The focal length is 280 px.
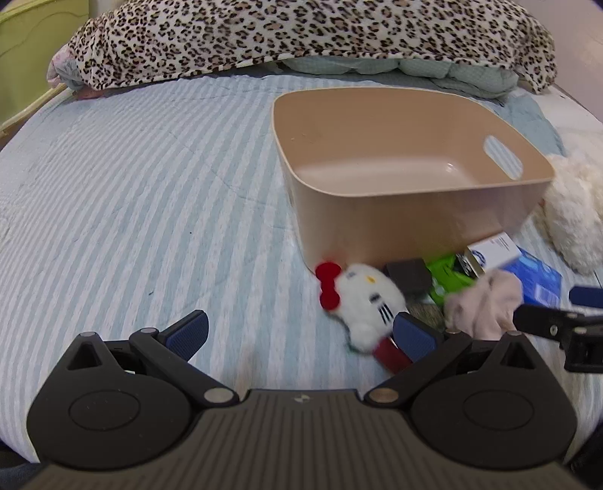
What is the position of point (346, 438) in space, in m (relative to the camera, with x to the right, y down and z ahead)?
(0.009, 0.039, 0.047)

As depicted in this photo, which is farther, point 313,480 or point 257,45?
point 257,45

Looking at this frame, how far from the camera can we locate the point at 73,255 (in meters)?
0.264

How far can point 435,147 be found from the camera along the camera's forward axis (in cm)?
37.0

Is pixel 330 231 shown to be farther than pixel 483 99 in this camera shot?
No

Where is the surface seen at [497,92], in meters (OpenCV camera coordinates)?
(0.568, -0.447, 0.581)

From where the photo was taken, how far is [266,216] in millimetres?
308

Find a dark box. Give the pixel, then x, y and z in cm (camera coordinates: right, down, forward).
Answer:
(408, 277), at (9.2, 2.7, 23.1)

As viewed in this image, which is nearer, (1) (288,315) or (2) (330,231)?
(2) (330,231)

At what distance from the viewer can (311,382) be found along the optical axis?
0.665 ft

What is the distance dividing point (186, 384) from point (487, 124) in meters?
0.425

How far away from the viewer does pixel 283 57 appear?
1.803ft

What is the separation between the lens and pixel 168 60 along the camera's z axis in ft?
1.758

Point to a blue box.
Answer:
(539,281)

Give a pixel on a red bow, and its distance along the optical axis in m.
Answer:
[328, 297], 0.219 m

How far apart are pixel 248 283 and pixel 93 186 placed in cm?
30.8

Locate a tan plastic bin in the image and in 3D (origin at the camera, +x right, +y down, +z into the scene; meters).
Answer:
(414,222), at (0.085, -0.017, 0.200)

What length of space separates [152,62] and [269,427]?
0.796m

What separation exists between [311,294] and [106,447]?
0.729ft

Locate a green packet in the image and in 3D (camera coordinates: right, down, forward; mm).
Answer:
(450, 279), at (138, 31, 236)

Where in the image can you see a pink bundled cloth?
[486,308]

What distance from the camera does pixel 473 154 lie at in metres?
0.341

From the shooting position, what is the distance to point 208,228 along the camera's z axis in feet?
0.964
